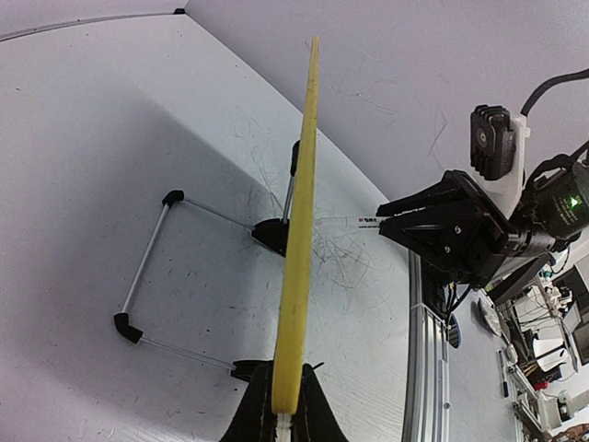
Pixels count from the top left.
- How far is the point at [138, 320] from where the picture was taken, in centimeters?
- ~21.4 cm
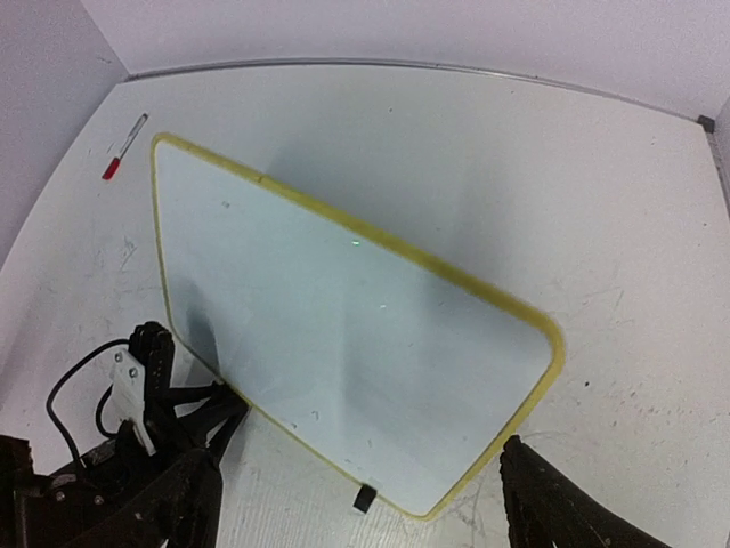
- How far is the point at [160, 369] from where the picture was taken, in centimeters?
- ~24.9 cm
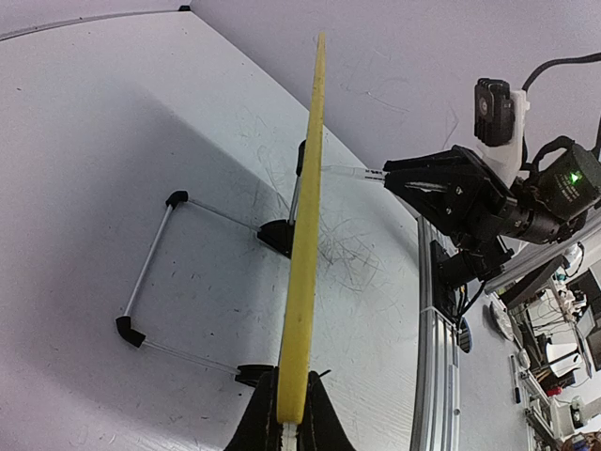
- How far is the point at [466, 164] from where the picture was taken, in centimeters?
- ~25.8 cm
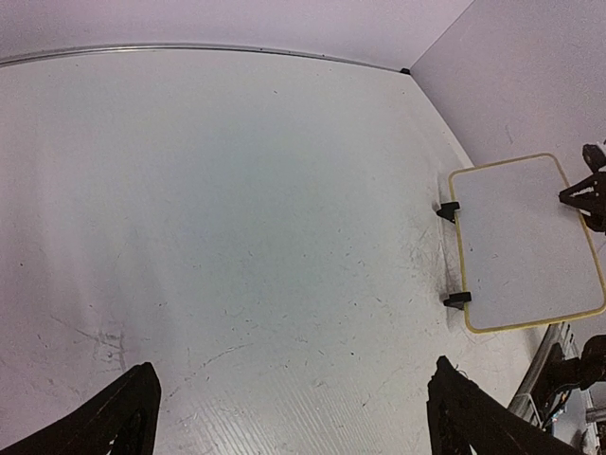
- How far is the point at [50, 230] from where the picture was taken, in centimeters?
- ~23.1 cm
